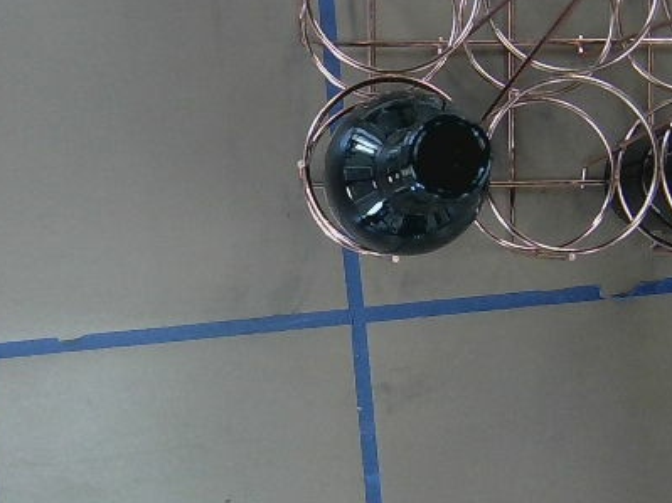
Pixel column 83, row 502 nearer to the lens than pixel column 426, row 219?
No
Based on this photo, what's the distance between pixel column 83, row 502 and pixel column 169, row 412?
79 mm
Tell me the distance from the viewpoint to pixel column 565, row 217.
495 mm
How far apart are pixel column 622, row 217 and pixel column 426, row 219 in real space, point to point?
207 mm
What's the distance from my viewpoint to pixel column 622, row 217?
484 mm
In this photo, does pixel column 95, row 91 lie less than 700 mm from the point the shot was taken from?
Yes
Guess how far pixel column 624, row 148 is from the lens.
439 mm
